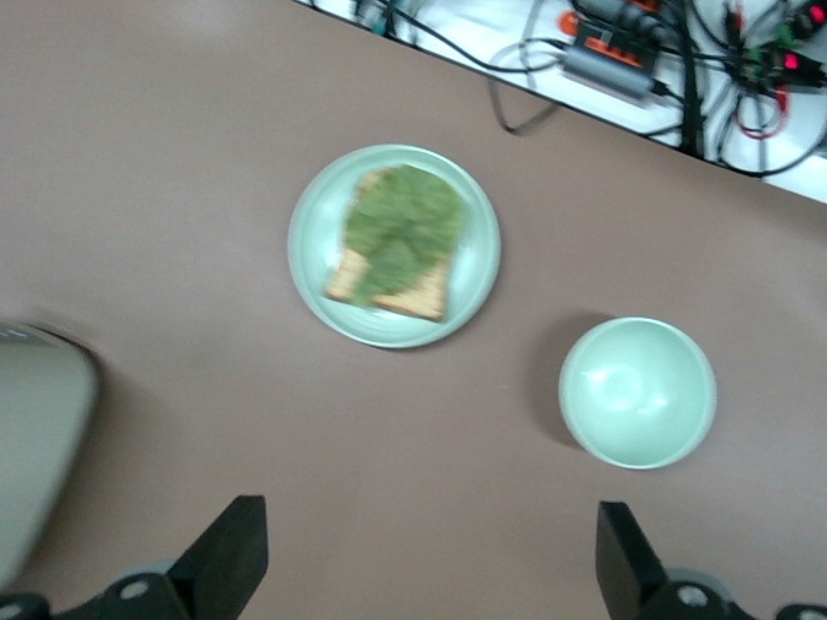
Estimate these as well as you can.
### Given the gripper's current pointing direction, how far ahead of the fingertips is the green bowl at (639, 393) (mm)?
374 mm more.

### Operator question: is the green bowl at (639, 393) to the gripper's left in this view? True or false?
false

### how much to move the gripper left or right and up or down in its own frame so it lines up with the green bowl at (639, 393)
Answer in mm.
Go 175 mm right and 42 mm down.

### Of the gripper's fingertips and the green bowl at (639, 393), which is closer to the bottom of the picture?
The gripper's fingertips are closer to the bottom edge than the green bowl at (639, 393).

